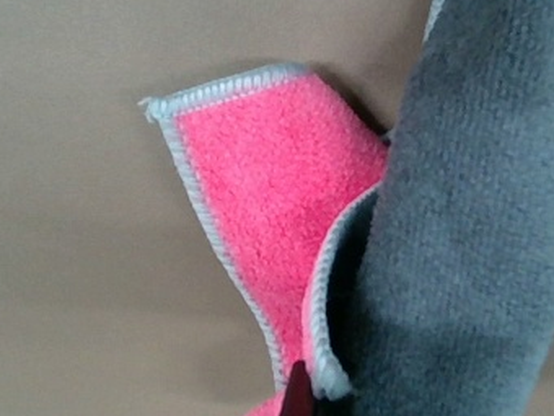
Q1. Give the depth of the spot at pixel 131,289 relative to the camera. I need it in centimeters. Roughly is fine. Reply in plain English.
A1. The camera is separated from the spot at pixel 131,289 by 23 cm.

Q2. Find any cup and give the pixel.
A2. I can't find the cup in this picture.

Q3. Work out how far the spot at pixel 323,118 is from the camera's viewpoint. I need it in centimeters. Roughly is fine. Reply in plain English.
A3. The z-distance from the camera to the spot at pixel 323,118 is 17 cm.

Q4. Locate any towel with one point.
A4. 528,219

